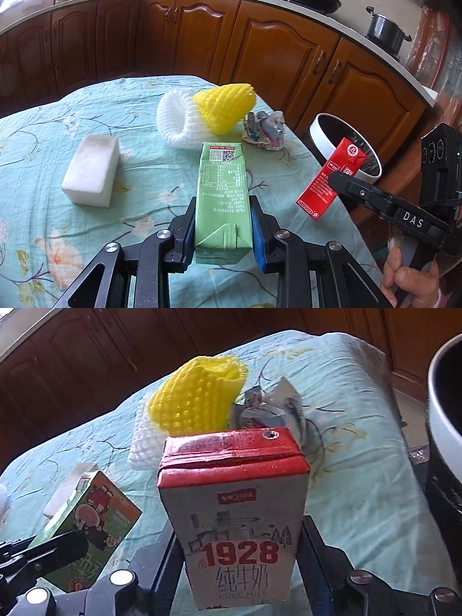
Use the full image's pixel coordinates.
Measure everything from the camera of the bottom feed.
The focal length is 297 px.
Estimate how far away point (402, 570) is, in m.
0.127
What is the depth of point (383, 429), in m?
0.199
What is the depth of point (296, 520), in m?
0.102
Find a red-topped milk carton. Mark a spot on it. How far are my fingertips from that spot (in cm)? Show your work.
Where the fingertips would meet: pixel (240, 526), depth ≈ 12.9 cm
Red-topped milk carton: pixel (234, 514), depth ≈ 9.8 cm
Ahead = object depth - fingertip depth = 9.8 - 12.9 = -3.1 cm
Right of the fingertips ≈ -0.2 cm
Down from the fingertips ≈ -1.3 cm
Distance = √(ahead² + right² + down²) = √((-3.1)² + (-0.2)² + (-1.3)²) = 3.4 cm
